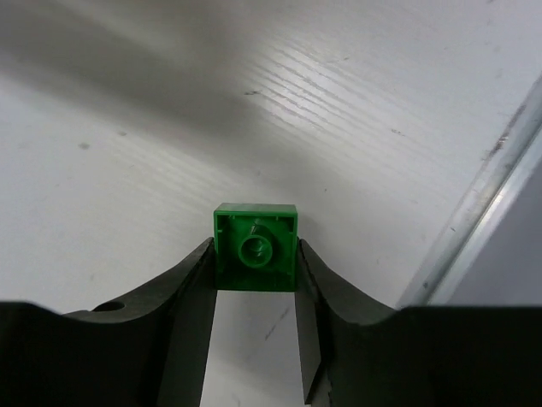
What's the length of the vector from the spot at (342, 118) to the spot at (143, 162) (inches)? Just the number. 4.1
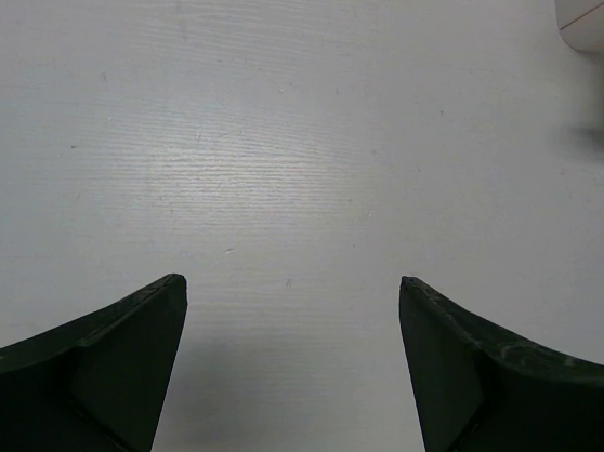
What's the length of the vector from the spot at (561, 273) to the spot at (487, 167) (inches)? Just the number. 4.6
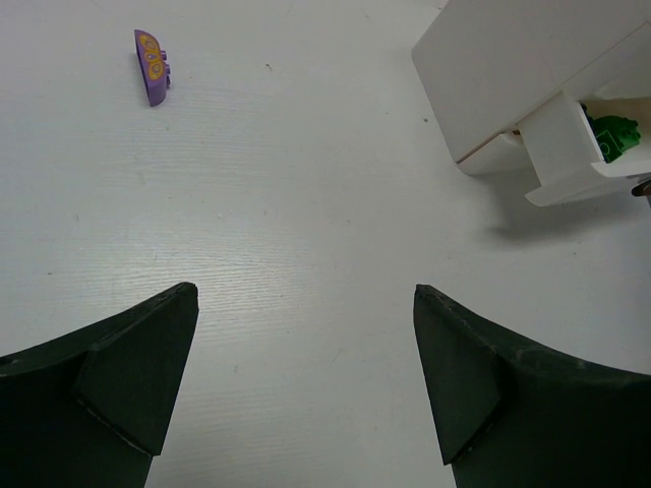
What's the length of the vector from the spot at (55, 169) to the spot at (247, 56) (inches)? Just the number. 9.2
